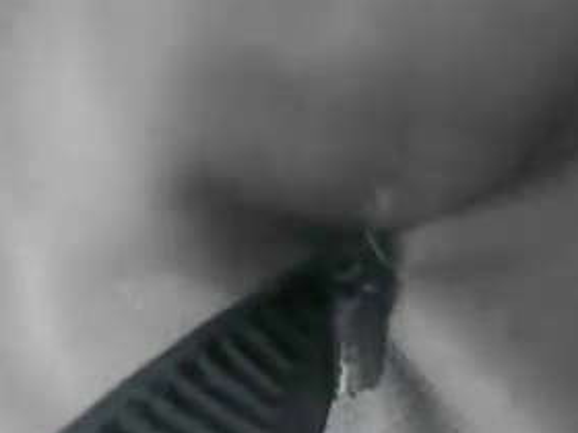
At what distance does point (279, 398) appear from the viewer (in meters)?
0.102

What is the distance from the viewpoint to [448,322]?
119 millimetres

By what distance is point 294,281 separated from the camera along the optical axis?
122 millimetres

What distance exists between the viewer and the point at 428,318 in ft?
0.394

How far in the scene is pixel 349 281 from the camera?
124mm

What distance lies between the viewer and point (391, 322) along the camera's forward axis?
12.3cm
